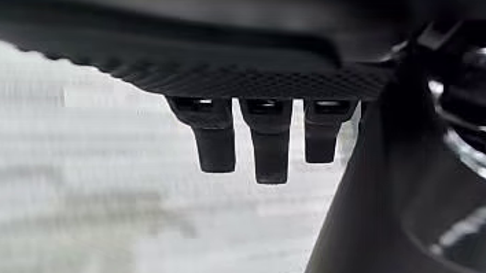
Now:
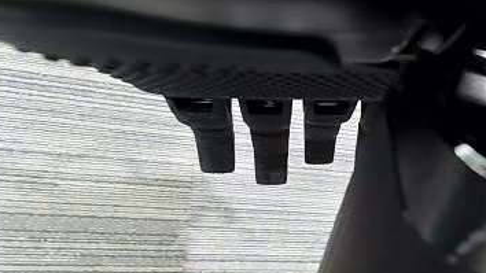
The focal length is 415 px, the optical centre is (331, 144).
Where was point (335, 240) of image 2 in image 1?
on the gripper
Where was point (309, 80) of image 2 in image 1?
on the gripper
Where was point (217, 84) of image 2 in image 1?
on the gripper
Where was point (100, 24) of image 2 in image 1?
on the gripper
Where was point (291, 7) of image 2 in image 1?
on the gripper
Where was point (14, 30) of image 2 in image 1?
on the gripper
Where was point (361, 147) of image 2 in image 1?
on the gripper
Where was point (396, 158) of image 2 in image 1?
on the gripper
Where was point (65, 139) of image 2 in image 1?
out of view
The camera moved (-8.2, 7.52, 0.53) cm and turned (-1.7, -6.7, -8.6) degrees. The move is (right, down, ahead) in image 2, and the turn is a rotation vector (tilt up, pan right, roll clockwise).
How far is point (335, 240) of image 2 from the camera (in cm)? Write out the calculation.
Same point in image 1: it moves with the camera, so can't triangulate
Depth by eye ≈ 9.9 cm
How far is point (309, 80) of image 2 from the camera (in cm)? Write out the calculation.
Same point in image 1: it moves with the camera, so can't triangulate
Depth by eye ≈ 7.8 cm
